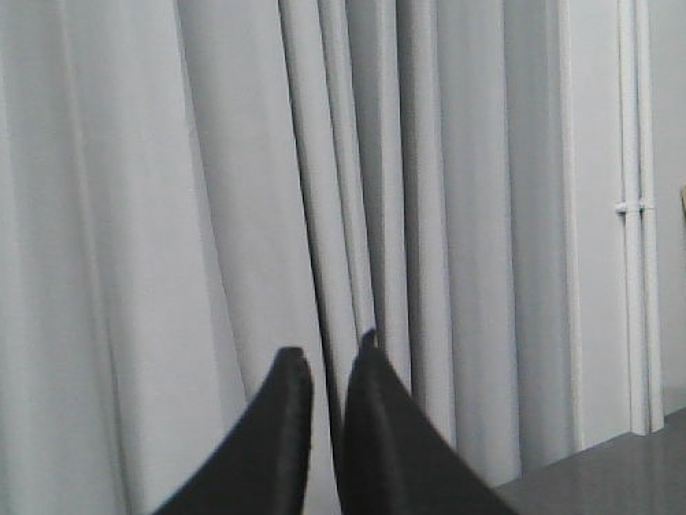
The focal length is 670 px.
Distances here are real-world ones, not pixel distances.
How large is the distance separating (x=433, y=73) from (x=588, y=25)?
1.072 feet

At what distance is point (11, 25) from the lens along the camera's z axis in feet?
1.836

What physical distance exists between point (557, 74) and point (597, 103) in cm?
9.6

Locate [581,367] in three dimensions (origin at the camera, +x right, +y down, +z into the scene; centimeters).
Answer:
(35.1, 16.1, 102.5)

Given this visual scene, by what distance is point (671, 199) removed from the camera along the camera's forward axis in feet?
3.670

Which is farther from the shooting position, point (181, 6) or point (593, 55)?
point (593, 55)

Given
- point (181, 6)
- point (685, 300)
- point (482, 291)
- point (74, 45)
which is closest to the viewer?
point (74, 45)

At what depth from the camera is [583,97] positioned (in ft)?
3.292

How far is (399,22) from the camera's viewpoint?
0.816 metres

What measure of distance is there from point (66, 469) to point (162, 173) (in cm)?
27.3

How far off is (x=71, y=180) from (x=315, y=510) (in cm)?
45.8

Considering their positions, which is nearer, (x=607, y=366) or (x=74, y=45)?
(x=74, y=45)

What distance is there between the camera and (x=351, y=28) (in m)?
0.784

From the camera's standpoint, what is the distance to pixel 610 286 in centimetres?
105.5

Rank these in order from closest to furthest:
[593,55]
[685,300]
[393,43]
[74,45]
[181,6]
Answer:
[74,45] < [181,6] < [393,43] < [593,55] < [685,300]

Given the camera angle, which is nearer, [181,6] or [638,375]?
[181,6]

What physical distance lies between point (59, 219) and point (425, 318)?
17.91 inches

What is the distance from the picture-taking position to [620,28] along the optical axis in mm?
1035

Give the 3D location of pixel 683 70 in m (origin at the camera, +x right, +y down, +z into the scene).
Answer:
(0.563, -0.309, 1.114)

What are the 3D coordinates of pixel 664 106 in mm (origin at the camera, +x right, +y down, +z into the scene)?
(518, -245, 1091)

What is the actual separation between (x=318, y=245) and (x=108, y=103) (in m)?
0.276

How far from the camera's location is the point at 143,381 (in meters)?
0.653

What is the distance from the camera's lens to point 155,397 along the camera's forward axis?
0.656 m
